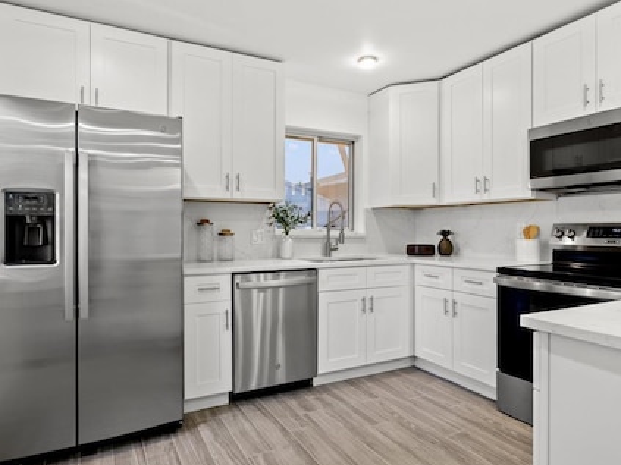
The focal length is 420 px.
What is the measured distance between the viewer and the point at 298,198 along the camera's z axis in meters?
3.94

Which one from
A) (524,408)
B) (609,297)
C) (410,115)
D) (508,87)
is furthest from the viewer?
(410,115)

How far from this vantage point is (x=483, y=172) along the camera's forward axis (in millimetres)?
3255

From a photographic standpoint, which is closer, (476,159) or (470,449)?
(470,449)

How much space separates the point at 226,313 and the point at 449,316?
5.46 ft

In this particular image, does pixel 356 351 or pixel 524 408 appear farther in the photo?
pixel 356 351

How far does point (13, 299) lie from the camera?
203 cm

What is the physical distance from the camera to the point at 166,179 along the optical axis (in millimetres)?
2379

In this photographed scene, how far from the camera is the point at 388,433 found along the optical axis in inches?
94.9

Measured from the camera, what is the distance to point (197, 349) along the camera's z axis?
2685mm

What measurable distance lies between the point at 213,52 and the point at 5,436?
8.67 ft

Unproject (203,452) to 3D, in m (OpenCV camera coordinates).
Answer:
(-0.57, 1.17, 2.21)

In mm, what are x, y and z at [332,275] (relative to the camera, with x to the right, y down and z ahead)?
(164, 324, 3185)

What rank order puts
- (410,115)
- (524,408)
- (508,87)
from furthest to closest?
(410,115)
(508,87)
(524,408)

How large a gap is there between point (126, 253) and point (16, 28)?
1512mm

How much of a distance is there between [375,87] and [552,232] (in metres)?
1.98

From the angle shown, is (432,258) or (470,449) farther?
(432,258)

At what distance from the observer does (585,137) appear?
2.55 m

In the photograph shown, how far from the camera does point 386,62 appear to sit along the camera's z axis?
3.36 meters

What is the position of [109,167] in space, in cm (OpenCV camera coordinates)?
(-108, -35, 224)

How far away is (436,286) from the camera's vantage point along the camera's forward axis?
331cm

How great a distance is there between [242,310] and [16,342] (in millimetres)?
1266

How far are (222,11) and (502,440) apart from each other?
119 inches
